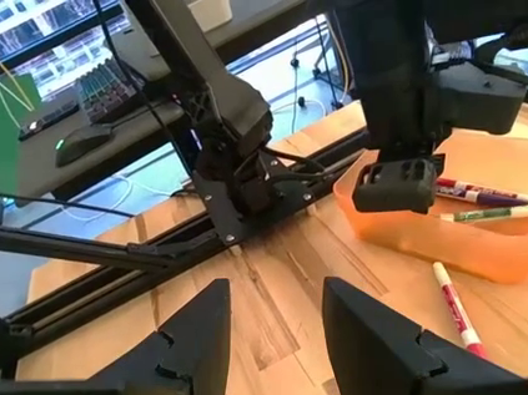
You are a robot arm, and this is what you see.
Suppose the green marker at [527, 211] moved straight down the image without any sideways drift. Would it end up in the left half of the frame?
no

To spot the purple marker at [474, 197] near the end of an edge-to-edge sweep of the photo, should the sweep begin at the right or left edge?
left

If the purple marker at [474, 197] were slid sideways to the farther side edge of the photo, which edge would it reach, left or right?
left

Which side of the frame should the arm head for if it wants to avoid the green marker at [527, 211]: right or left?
left

